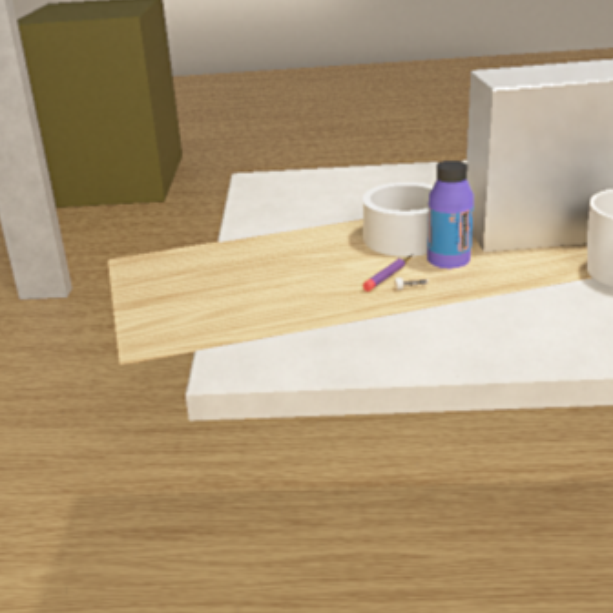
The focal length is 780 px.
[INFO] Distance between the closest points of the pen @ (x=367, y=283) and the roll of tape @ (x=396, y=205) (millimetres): 7
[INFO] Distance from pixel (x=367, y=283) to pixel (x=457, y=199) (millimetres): 119
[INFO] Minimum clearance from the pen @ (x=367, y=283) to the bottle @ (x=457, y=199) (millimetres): 14
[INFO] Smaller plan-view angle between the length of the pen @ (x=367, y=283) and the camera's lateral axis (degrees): 52
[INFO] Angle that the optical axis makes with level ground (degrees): 30
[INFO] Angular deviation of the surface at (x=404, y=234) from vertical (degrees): 0
